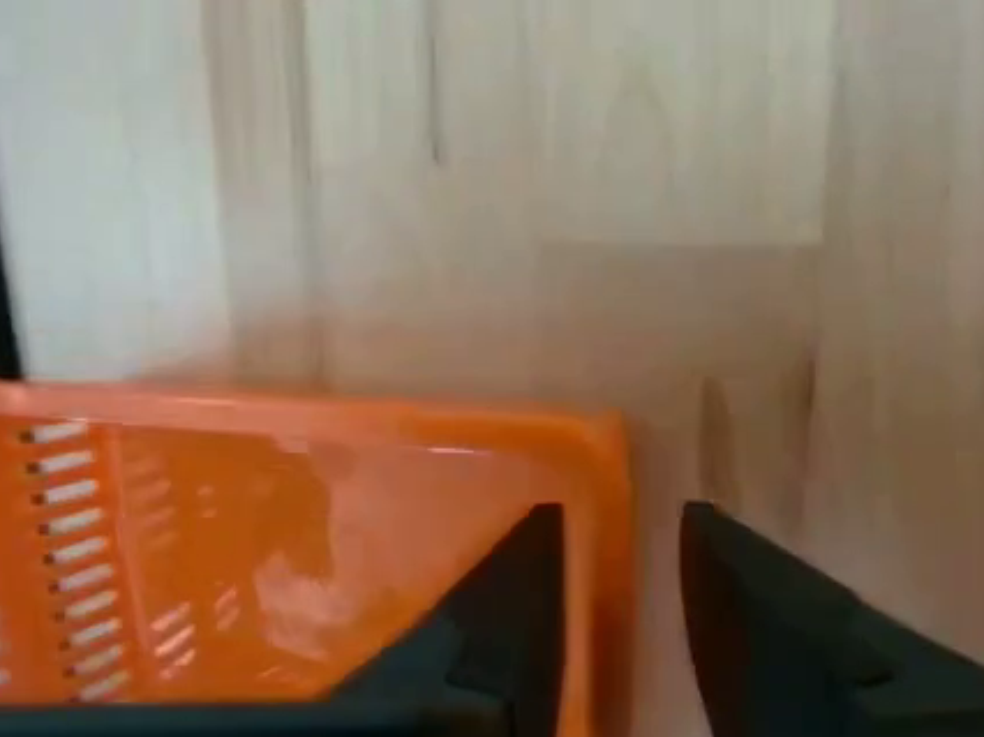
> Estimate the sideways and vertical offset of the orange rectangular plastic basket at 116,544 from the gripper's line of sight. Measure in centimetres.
11.8 to the left, 3.6 down
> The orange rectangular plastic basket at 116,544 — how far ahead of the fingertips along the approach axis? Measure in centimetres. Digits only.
6.1
